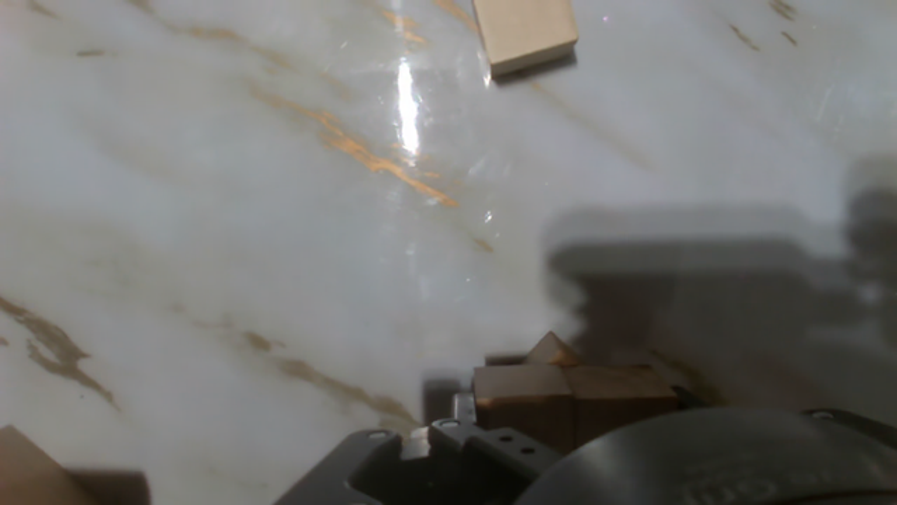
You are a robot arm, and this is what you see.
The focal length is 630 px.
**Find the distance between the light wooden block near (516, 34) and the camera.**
20.6 cm.

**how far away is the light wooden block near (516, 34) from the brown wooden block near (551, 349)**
11.2 cm.

